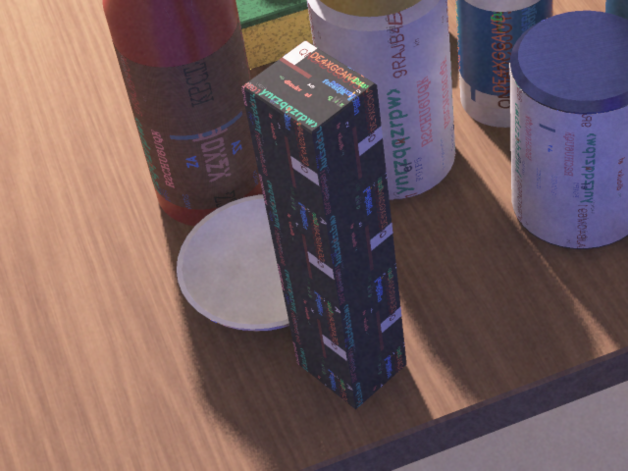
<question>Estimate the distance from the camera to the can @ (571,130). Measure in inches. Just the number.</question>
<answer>28.0</answer>
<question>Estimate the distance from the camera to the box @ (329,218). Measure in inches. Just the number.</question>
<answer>24.6</answer>
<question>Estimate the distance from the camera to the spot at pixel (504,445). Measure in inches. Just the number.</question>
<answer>65.2</answer>
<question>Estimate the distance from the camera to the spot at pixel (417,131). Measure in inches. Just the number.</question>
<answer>30.7</answer>
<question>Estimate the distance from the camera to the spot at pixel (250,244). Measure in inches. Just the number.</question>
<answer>31.7</answer>
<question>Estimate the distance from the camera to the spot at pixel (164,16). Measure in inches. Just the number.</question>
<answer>28.1</answer>
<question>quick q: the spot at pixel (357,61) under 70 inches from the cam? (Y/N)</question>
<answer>Y.</answer>
